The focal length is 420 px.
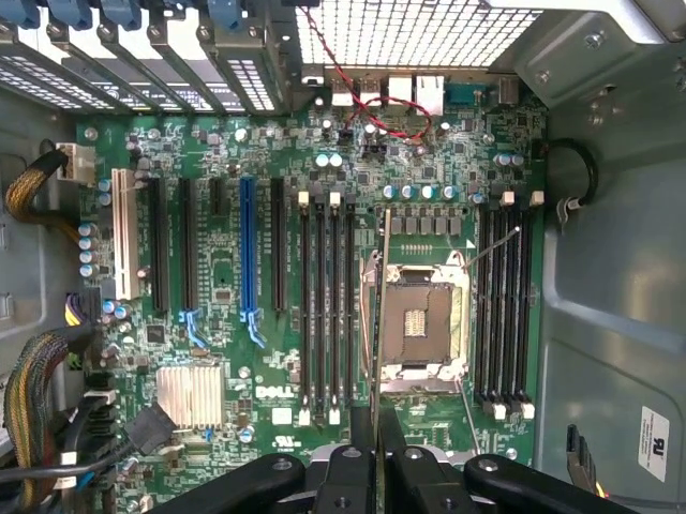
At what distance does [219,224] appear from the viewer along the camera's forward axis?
0.296m

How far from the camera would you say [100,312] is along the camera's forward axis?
0.294m

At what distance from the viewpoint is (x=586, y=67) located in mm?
198

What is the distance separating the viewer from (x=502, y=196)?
286 mm

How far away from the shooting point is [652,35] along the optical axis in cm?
15.9

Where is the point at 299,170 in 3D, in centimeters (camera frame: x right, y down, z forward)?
(-3.0, -6.4, 29.5)

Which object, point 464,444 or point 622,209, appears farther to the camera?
point 464,444

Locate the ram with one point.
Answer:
(382,320)

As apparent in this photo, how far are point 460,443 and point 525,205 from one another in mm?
181

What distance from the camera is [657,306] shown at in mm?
199

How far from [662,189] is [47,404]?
1.088 feet

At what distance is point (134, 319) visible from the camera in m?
0.298

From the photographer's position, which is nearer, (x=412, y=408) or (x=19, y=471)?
(x=19, y=471)

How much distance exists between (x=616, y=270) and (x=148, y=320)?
0.300 metres

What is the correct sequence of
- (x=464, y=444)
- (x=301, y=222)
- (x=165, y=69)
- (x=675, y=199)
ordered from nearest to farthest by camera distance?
(x=675, y=199) < (x=165, y=69) < (x=301, y=222) < (x=464, y=444)

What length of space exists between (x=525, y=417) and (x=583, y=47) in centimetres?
23.3

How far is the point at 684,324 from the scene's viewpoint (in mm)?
183

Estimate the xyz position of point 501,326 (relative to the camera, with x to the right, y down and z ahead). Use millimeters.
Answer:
(116, 47, 307)

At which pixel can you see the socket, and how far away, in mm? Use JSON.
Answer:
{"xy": [429, 320], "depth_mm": 304}
